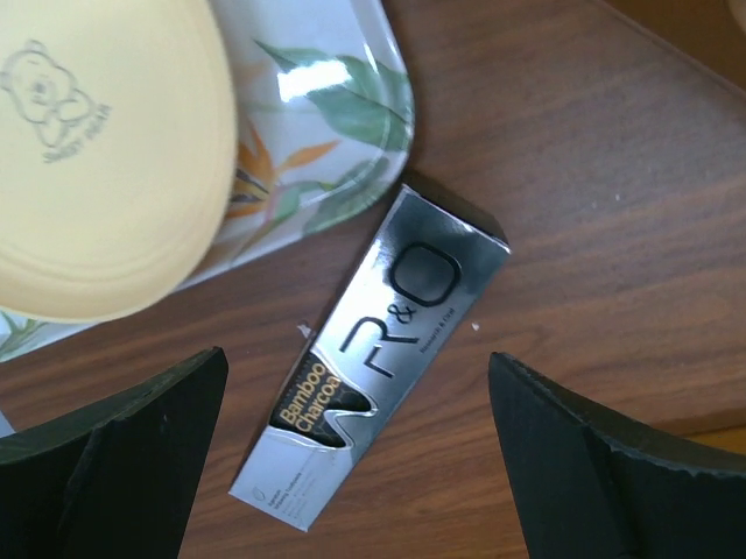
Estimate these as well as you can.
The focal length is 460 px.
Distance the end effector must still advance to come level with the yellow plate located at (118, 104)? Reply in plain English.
The fingertips would come level with the yellow plate located at (118, 104) after a forward move of 4.3 in.
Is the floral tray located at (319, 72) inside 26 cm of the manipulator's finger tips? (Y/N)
Y
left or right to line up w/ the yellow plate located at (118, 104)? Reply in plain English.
The lateral correction needed for the yellow plate located at (118, 104) is to the left.
